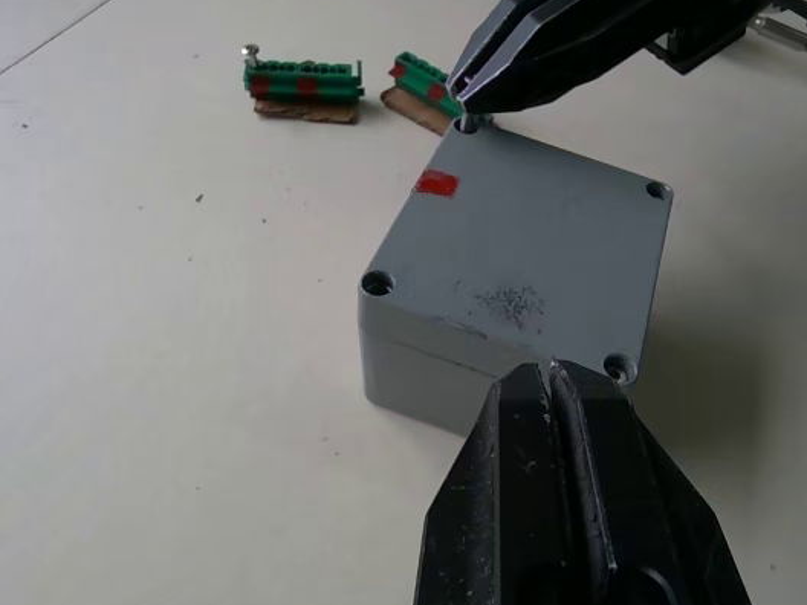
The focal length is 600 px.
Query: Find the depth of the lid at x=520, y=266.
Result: 160mm
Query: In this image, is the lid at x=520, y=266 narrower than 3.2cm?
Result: nope
